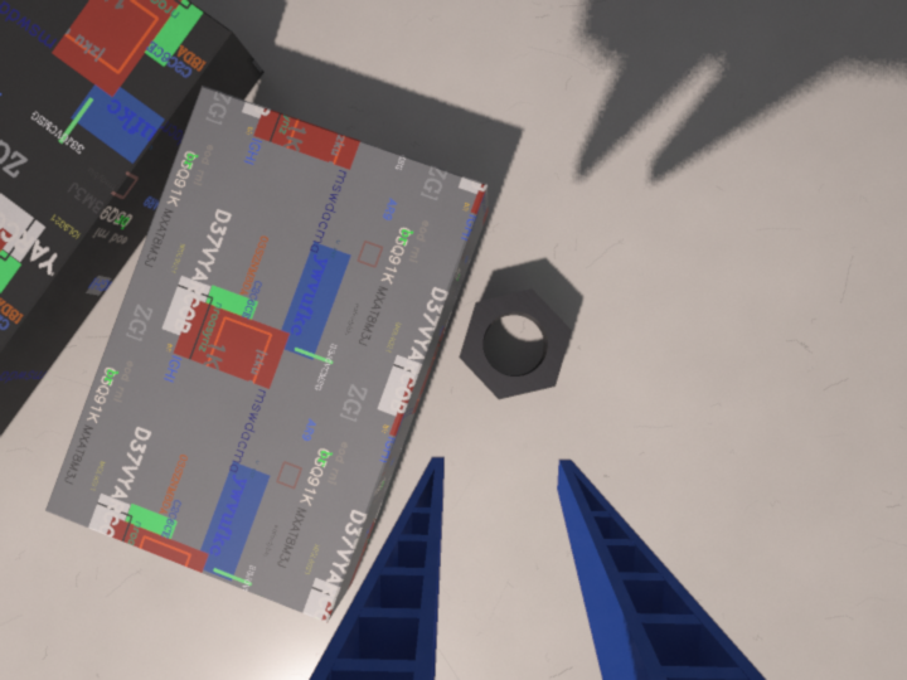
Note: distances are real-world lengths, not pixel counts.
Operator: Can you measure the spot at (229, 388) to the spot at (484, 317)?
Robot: 9.7 cm
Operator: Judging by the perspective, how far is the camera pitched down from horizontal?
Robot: 86°
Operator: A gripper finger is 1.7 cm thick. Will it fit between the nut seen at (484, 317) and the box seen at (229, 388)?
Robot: no
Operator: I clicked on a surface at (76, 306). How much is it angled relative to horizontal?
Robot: 90°
